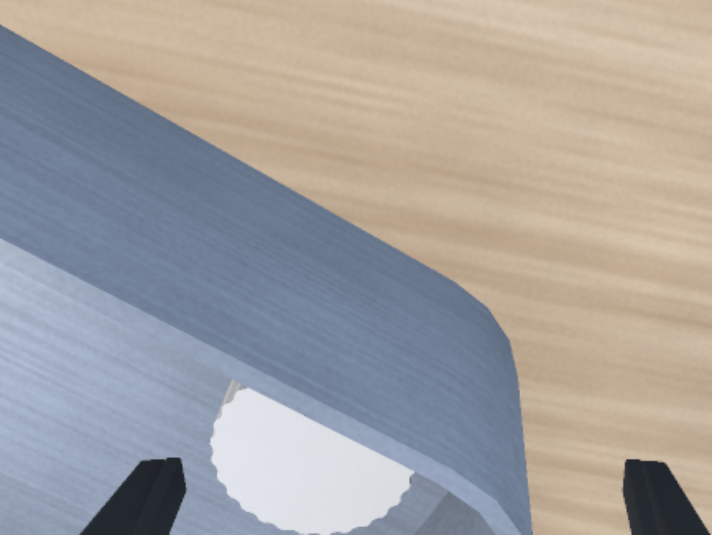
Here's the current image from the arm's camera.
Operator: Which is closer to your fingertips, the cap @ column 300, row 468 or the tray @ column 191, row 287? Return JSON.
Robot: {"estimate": "cap"}
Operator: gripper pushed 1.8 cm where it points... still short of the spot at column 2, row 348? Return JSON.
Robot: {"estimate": false}
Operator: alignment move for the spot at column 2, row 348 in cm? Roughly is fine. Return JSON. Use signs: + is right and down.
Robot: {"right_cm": -6, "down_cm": -2}
